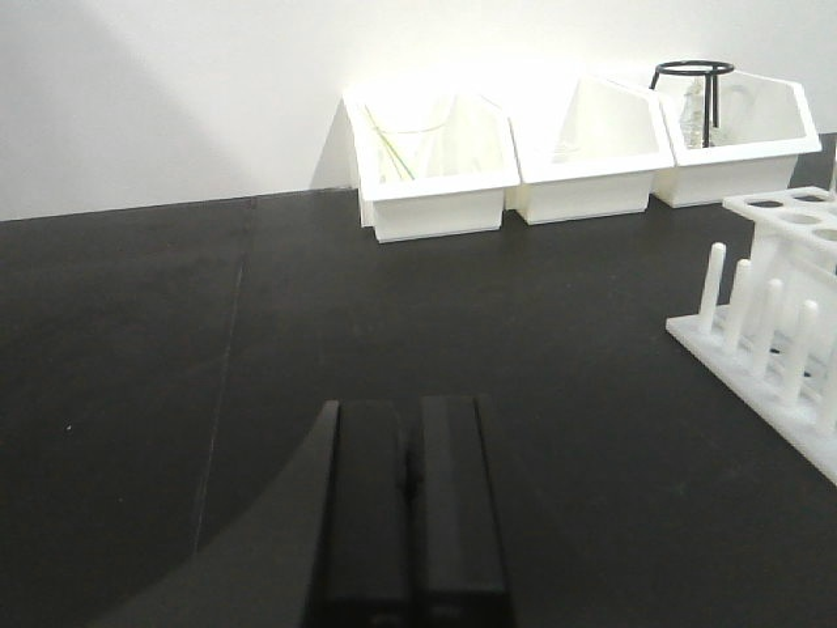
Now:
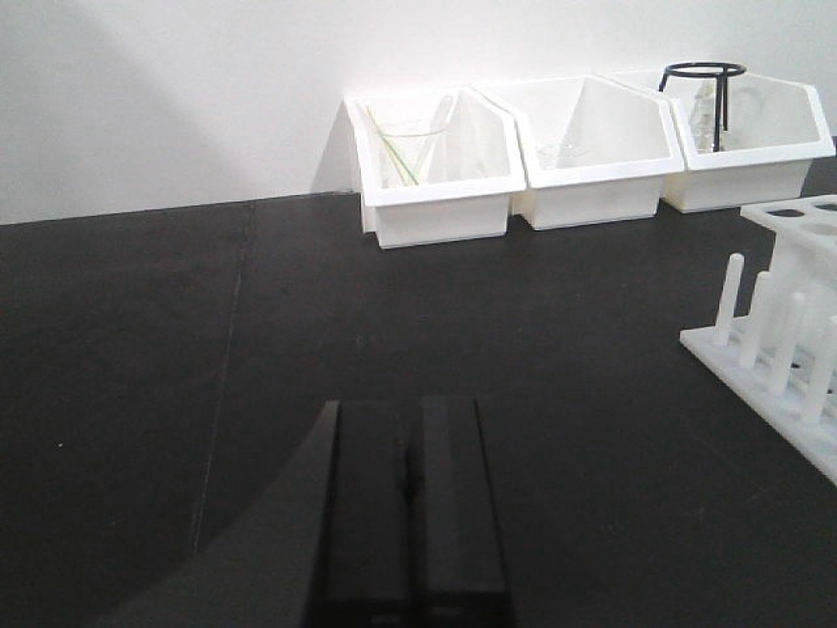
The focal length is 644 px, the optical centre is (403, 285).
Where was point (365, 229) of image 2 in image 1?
[363, 224]
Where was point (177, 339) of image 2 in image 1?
[181, 329]
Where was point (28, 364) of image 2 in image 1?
[37, 353]
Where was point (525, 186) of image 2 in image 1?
[518, 181]
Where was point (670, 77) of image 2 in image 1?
[660, 76]
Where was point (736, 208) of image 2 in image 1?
[722, 201]
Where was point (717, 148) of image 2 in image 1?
[706, 144]
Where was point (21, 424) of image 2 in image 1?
[32, 409]
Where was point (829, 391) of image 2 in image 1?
[806, 374]
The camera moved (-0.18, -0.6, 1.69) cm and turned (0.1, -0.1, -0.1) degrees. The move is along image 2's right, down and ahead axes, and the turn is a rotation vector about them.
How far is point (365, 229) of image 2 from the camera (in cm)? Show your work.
Match in image 1: (363, 224)
Lens distortion: small
Without the rotation = (363, 224) rotated by (-0.1, 0.1, 0.1) degrees = (364, 225)
Shift in y = 225 - 229 = -4 px, too small to triangulate
Depth ~ 68.7 cm
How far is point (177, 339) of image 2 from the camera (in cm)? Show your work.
Match in image 1: (181, 329)
Lens distortion: small
Without the rotation = (181, 329) rotated by (-0.1, 0.1, 0.1) degrees = (182, 330)
Shift in y = 330 - 339 = -9 px, too small to triangulate
Depth ~ 51.0 cm
